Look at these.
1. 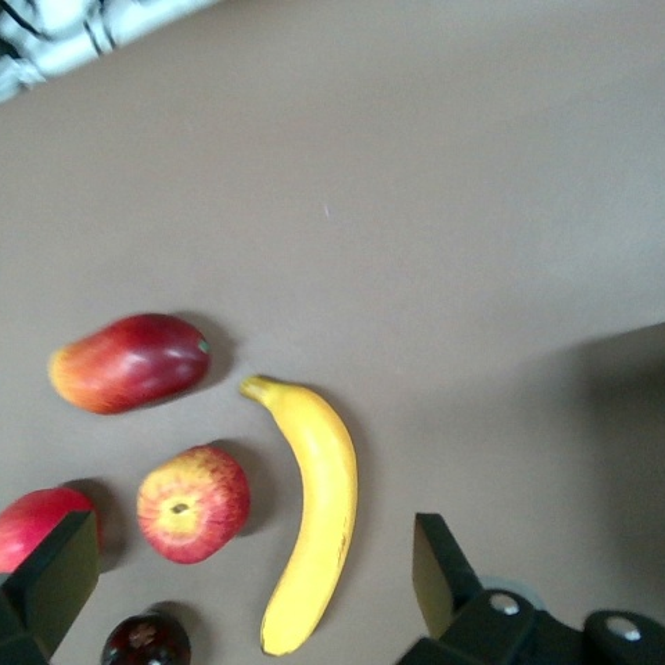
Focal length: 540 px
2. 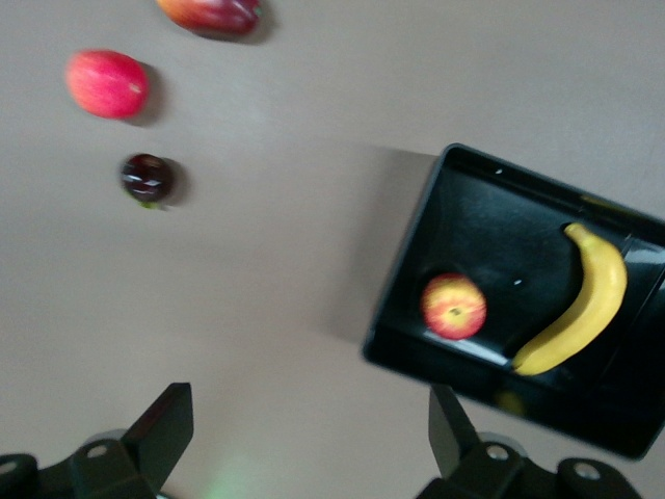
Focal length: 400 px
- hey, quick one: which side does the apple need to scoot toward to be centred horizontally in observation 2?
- Left.
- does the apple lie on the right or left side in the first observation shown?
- Left.
